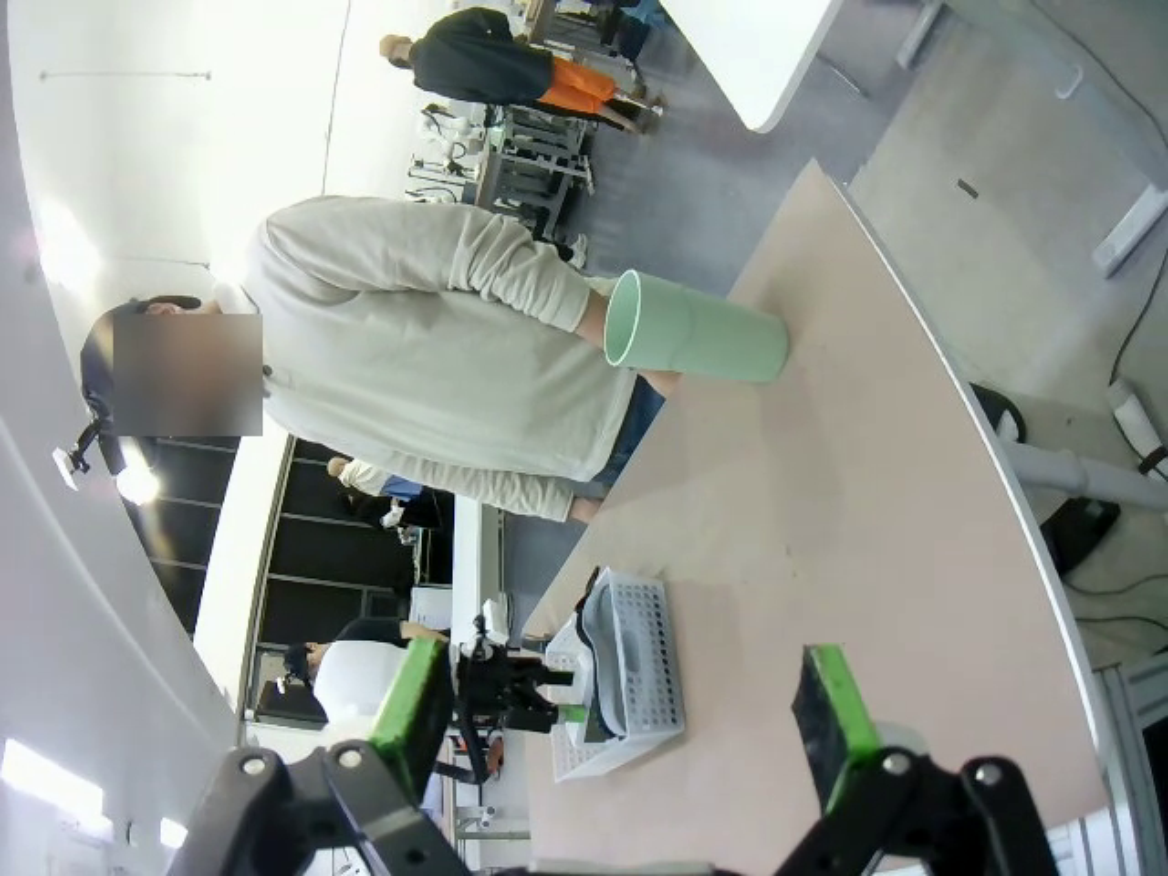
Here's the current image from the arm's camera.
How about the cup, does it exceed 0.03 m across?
yes
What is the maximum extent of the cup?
0.173 m
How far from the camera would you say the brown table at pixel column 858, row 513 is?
0.476 m
